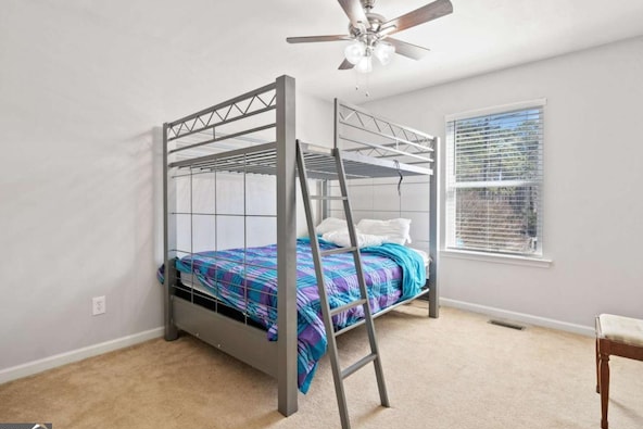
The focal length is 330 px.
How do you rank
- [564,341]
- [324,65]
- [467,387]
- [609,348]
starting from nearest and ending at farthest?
[609,348]
[467,387]
[564,341]
[324,65]

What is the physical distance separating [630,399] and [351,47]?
8.94 ft

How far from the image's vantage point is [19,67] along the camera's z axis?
7.11 ft

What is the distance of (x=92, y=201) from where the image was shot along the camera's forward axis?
247 cm

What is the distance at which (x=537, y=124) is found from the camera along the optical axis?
3.05 metres

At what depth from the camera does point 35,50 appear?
222cm

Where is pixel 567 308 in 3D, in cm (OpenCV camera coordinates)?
(220, 84, 289)

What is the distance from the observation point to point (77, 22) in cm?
238

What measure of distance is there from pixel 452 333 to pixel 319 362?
1263mm

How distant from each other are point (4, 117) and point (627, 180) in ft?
14.7

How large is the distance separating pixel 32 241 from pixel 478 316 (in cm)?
374

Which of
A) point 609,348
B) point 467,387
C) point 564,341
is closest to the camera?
point 609,348

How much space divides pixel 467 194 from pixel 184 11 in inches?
120

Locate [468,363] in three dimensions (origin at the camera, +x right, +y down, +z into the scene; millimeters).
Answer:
(1040, 1050, 2299)

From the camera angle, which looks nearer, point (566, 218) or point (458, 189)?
point (566, 218)

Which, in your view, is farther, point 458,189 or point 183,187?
point 458,189

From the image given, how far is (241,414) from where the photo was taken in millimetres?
1751

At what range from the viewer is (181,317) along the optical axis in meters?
2.64

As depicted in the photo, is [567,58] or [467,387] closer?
[467,387]

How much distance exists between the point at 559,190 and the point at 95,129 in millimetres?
3857

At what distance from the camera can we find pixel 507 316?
319cm

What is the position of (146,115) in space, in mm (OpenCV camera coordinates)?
(-1428, -806, 2729)

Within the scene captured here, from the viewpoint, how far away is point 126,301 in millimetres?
2644
